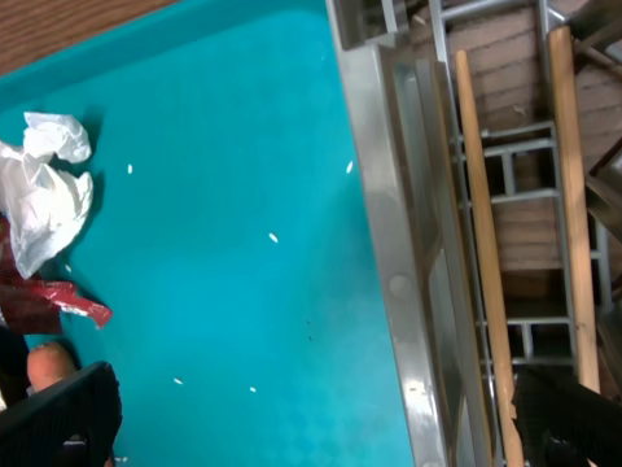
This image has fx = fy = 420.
- the teal tray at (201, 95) offset from fingertips: left by 61 millimetres, then up by 45 millimetres, then forward by 155 millimetres
- the white tissue at (38, 193) observed depth: 243 millimetres
- left or right from the gripper to the white tissue at (38, 193): left
